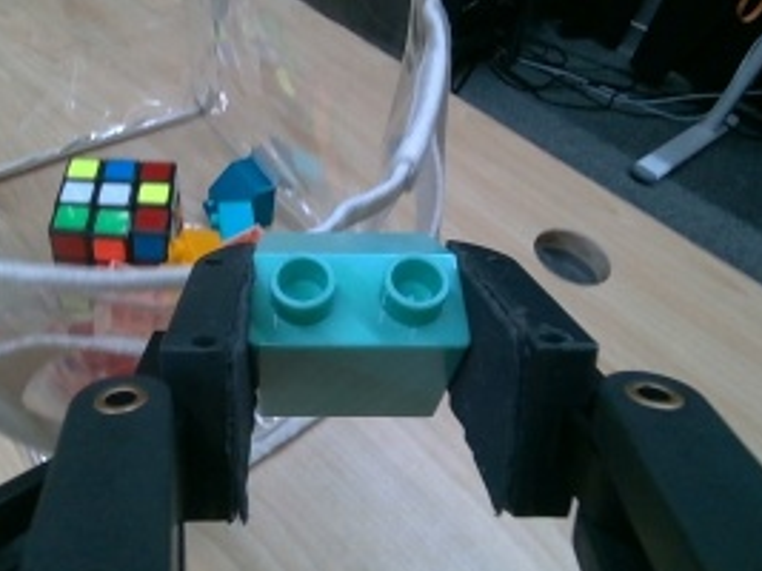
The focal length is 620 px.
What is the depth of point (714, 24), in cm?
182.1
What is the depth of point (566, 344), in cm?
7.3
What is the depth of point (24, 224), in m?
0.362
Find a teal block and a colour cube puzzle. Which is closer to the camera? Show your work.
Teal block: at (361, 338), depth ≈ 8.8 cm
Colour cube puzzle: at (115, 224), depth ≈ 29.2 cm
Comparison: 8.8 < 29.2
Answer: teal block
